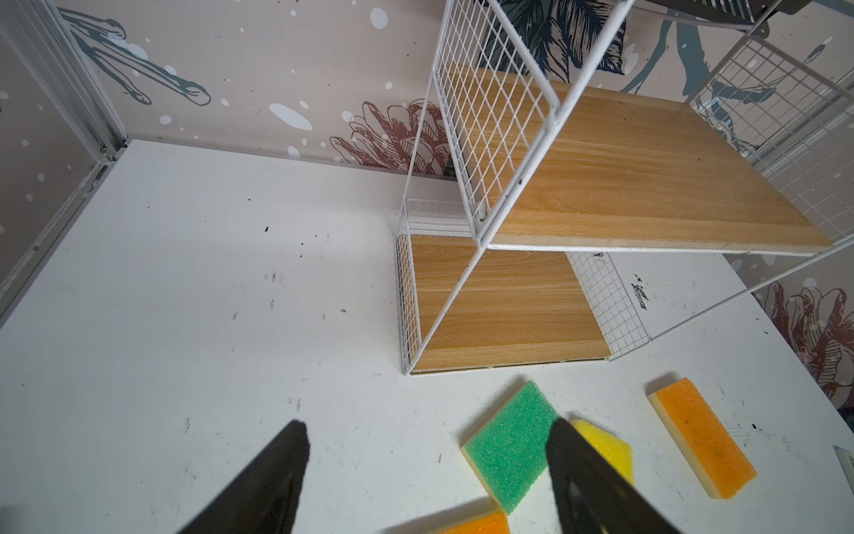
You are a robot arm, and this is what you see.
Assuming x increases rightward, does the yellow foam sponge at (609, 446) have a larger x-coordinate than the image's centre pixel? yes
If I draw an arrow from the gripper to the yellow foam sponge at (609, 446), does it point left or right? right
